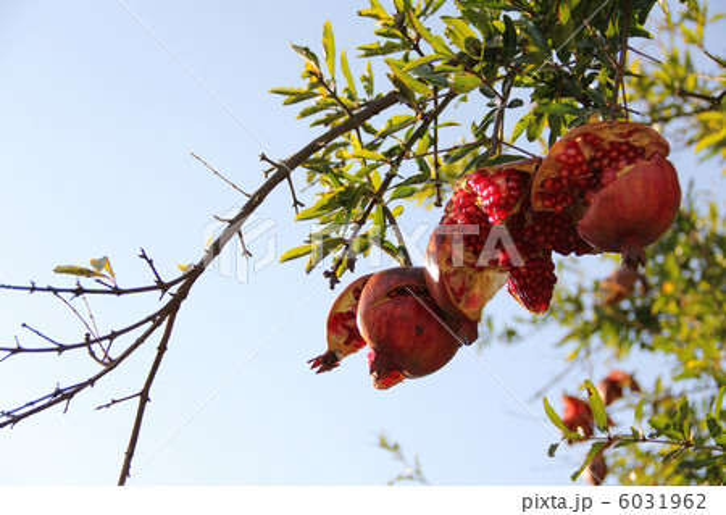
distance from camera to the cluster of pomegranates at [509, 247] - 66 centimetres
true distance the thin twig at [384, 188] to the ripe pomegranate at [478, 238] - 17 centimetres
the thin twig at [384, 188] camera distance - 82 centimetres
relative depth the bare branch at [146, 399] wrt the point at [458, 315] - 11 centimetres
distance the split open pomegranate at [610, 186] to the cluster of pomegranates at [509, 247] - 8 centimetres
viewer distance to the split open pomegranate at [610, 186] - 61 centimetres
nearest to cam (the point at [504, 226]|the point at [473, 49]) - the point at [504, 226]
